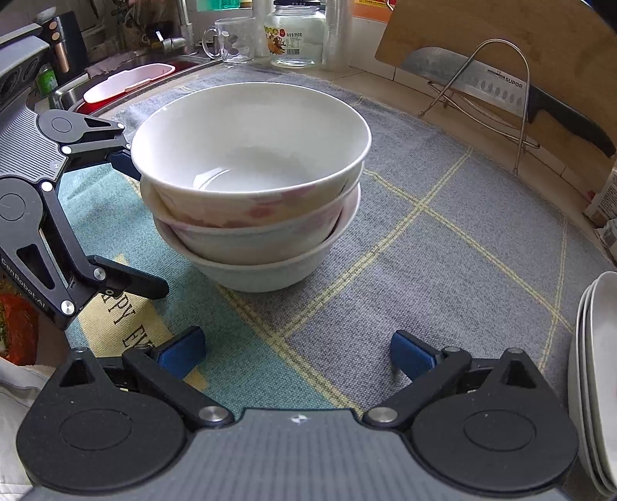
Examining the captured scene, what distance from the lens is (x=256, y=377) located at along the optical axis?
0.14 m

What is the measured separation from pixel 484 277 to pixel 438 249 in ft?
0.14

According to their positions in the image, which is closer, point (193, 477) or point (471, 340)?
point (193, 477)

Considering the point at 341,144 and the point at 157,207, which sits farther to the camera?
the point at 341,144

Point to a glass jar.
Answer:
(296, 39)

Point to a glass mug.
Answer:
(231, 40)

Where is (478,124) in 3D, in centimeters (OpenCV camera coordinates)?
(27.1, -21.0, 33.1)

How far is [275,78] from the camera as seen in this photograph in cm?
37.4

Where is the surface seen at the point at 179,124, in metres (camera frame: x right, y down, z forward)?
(-0.064, -0.076, 0.133)

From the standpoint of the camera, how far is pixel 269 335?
15.3 centimetres

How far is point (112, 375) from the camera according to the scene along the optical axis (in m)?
0.08

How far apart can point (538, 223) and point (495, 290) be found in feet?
0.42

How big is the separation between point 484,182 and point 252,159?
235mm

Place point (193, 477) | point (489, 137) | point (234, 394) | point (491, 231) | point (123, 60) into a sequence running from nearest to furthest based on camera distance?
point (193, 477), point (234, 394), point (491, 231), point (489, 137), point (123, 60)

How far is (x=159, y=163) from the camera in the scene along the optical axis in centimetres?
12.2

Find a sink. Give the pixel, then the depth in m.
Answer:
(127, 77), 0.490 m

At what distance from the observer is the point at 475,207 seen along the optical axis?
21.9cm

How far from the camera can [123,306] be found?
0.519ft

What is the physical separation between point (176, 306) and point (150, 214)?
0.299 ft

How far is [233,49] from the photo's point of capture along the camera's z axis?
0.41 meters
